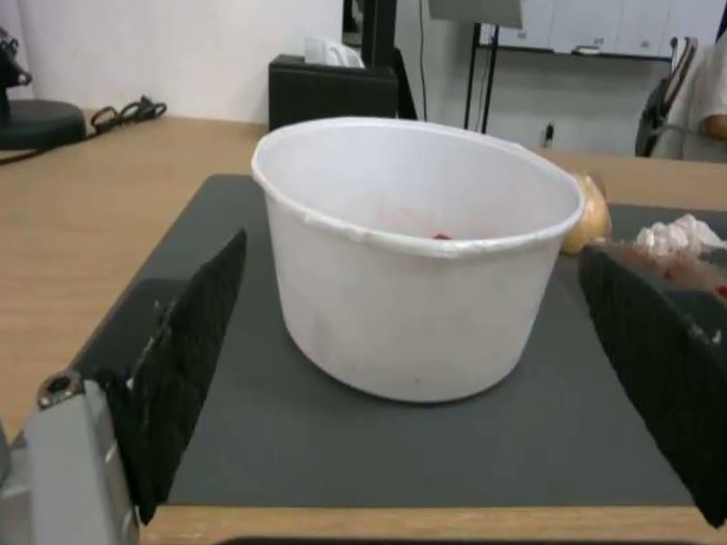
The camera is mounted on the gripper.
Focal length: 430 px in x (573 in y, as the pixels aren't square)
Input: Camera distance of pixel (242, 205)? Tell me briefly.
Output: Looking through the camera, pixel (242, 205) is about 497 mm away.
Input: Is pixel (606, 122) located more distant from the camera compared to pixel (200, 391)? Reply YES or NO.
Output: YES
Input: Could you check which is nearer to the camera, pixel (276, 176) or pixel (252, 71)? Answer in a sentence.
Output: Weighing pixel (276, 176) against pixel (252, 71) for camera distance, the nearer is pixel (276, 176).
Input: In terms of depth, which comes first from the camera: pixel (178, 81) or pixel (227, 185)? Answer in a sentence.
Output: Weighing pixel (178, 81) against pixel (227, 185) for camera distance, the nearer is pixel (227, 185).
Input: How far are pixel (606, 122) and pixel (242, 205) from each other? Tell me briefly.
Output: The straight-line distance between pixel (606, 122) and pixel (242, 205) is 3207 mm.
Input: What is the Euclidean distance between pixel (200, 391) and pixel (227, 185)? Tell me briefly.
Output: Pixel (200, 391) and pixel (227, 185) are 469 mm apart.
